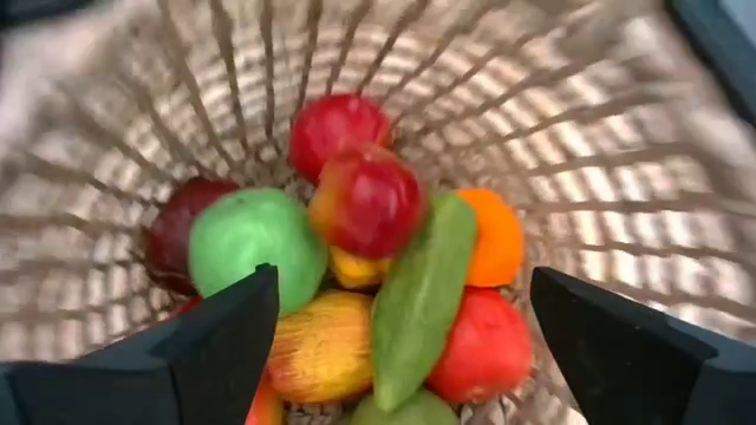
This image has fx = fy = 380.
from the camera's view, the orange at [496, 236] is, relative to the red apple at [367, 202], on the right.
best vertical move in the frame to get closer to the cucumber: down
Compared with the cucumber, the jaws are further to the left in the image.
